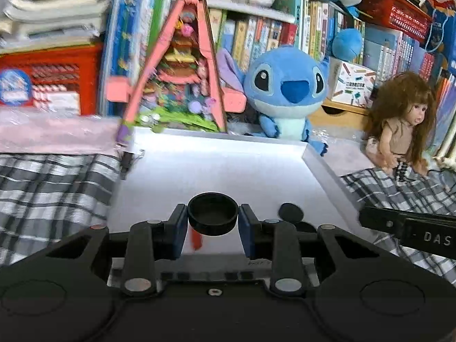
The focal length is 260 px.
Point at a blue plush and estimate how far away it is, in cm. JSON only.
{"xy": [284, 86], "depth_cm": 38.3}
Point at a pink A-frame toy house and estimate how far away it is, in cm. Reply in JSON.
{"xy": [182, 69], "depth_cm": 36.9}
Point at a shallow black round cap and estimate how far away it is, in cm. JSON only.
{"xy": [213, 209], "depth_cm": 17.1}
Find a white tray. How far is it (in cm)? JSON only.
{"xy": [216, 166], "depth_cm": 37.6}
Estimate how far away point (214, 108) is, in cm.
39.1
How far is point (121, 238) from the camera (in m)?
0.089
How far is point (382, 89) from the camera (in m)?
0.497
